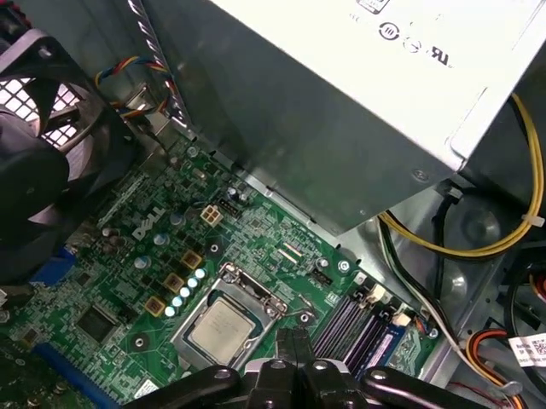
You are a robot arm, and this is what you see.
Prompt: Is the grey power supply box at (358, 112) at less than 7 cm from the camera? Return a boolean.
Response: False

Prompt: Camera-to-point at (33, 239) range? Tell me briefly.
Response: 16.2 cm from the camera.

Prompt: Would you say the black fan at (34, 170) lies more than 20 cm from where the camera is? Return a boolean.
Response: False

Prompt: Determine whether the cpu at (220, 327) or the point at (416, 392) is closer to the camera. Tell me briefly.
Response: Should be the point at (416, 392).

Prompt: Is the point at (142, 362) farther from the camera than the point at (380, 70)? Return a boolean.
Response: True

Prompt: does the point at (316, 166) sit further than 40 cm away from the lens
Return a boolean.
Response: False

